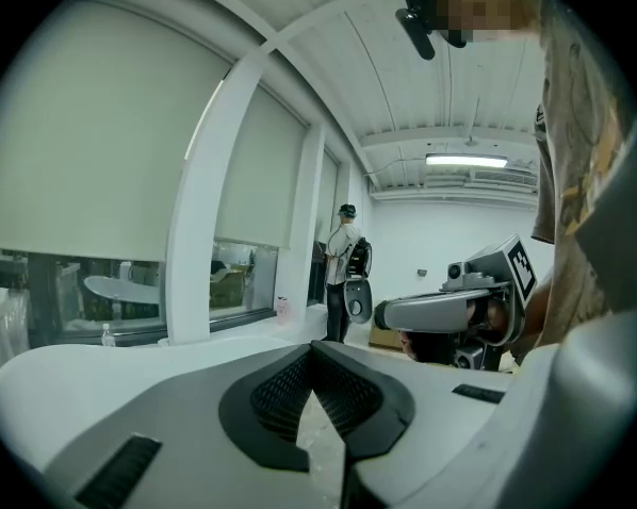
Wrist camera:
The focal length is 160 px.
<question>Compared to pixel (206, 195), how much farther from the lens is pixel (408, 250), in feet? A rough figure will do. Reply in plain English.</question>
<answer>It's 7 ft deeper.</answer>
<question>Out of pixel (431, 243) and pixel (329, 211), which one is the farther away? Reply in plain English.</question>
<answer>Looks like pixel (431, 243).</answer>
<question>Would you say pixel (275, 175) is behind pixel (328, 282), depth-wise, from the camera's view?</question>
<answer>nope</answer>
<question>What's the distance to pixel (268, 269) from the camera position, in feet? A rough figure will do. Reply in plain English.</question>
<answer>Roughly 5 ft.</answer>
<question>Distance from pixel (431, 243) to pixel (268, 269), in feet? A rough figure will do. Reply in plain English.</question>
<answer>approx 10 ft</answer>
